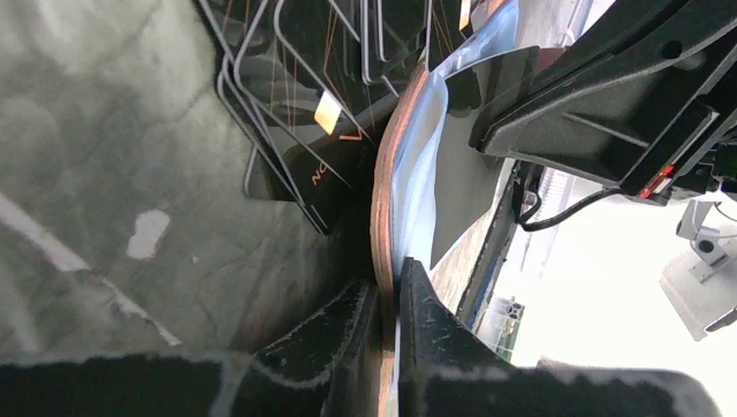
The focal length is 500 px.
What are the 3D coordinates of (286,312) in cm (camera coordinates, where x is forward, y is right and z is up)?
(11.3, -1.8, -2.3)

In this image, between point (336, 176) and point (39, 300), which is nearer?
point (39, 300)

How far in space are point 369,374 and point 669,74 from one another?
0.19 metres

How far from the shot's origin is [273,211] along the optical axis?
0.317 ft

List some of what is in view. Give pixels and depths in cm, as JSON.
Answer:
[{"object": "holder", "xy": [319, 68], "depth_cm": 9.4}, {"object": "salmon cover", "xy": [384, 195], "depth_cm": 11.5}]

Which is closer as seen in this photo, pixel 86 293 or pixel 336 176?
pixel 86 293

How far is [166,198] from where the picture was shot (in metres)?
0.07

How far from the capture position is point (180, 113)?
69 mm

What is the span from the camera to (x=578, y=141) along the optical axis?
214 millimetres

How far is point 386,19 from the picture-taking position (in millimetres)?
110

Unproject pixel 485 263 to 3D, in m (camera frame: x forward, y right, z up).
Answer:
(0.384, 0.092, -0.043)

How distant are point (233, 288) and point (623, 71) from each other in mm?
171

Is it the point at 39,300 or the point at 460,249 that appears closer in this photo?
the point at 39,300

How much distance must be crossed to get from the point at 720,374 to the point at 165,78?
92.72 inches

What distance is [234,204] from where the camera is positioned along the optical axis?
0.09 m

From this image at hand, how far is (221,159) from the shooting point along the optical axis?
7.9 cm

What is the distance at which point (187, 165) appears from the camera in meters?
0.07
